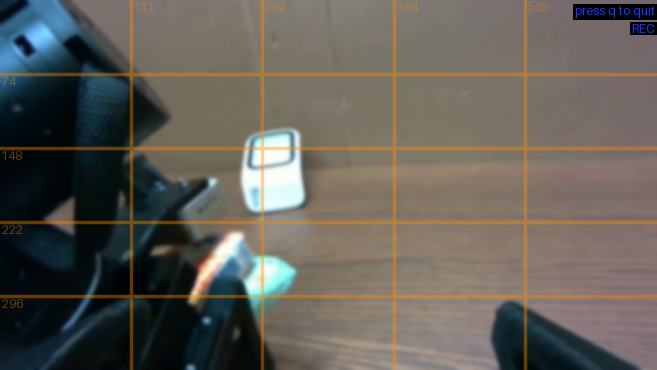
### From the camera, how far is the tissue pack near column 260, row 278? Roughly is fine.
around 23 cm

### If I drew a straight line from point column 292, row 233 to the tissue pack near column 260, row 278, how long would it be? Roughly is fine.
around 24 cm

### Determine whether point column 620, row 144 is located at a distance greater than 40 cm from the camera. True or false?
true

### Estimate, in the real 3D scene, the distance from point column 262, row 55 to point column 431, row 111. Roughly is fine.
around 30 cm

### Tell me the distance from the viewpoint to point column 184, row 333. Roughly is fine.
around 16 cm

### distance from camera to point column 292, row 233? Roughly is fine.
around 48 cm

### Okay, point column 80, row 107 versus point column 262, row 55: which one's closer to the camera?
point column 80, row 107

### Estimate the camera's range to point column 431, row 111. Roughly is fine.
around 58 cm

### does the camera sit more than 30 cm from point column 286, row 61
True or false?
true

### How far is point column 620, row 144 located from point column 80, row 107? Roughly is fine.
around 65 cm

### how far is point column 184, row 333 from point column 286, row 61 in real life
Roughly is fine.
around 52 cm

